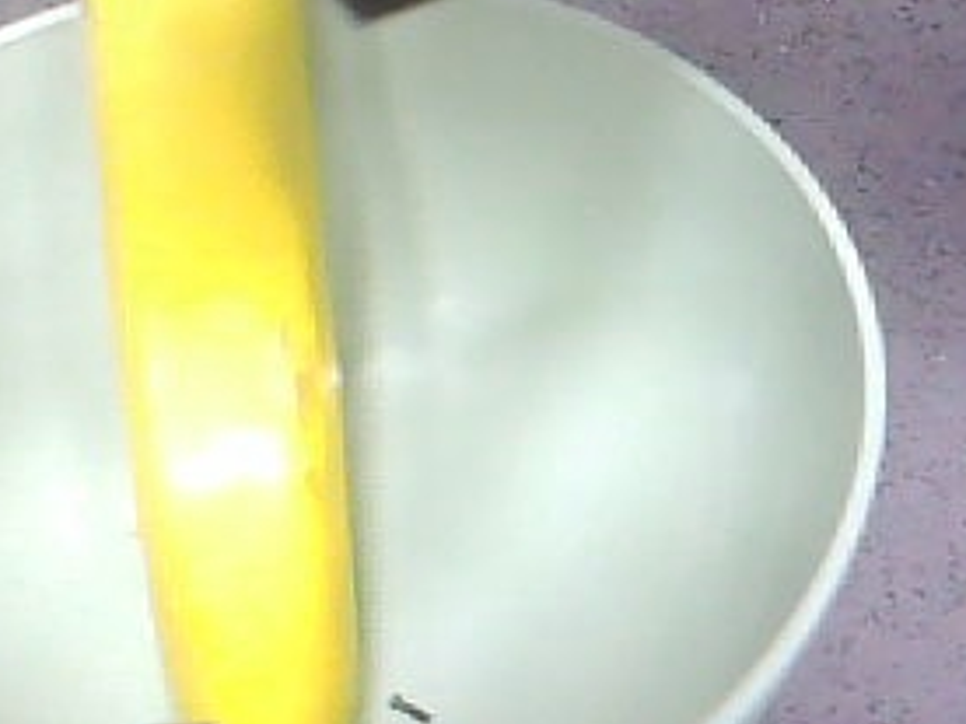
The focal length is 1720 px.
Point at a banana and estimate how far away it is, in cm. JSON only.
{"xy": [236, 410], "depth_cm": 30.5}
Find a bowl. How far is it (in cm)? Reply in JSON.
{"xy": [631, 330], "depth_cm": 34.8}
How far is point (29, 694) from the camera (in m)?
0.314
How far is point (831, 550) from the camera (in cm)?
26.0
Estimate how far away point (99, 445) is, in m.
0.347
